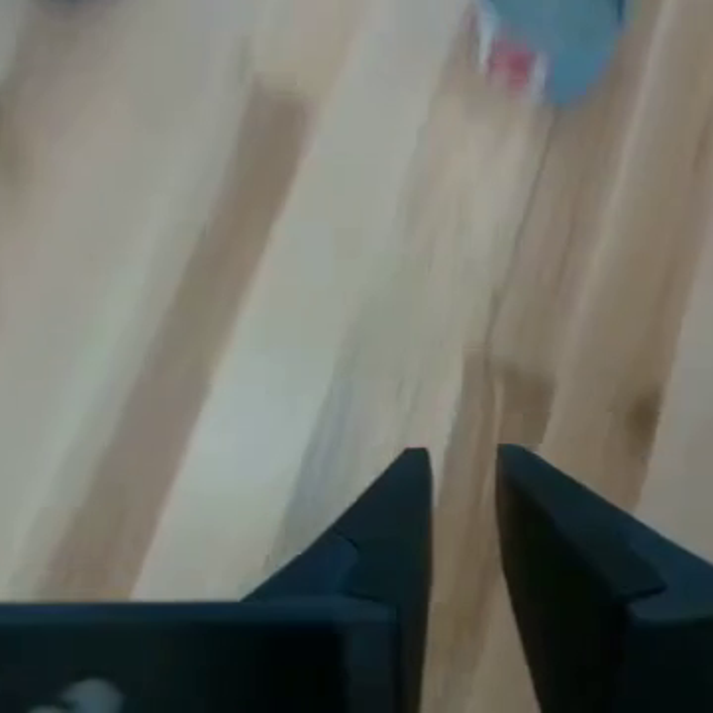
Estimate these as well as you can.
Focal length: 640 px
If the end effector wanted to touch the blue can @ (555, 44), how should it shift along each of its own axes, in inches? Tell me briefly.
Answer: 2.1 inches to the right, 3.5 inches up and 7.7 inches forward in the hand's frame.
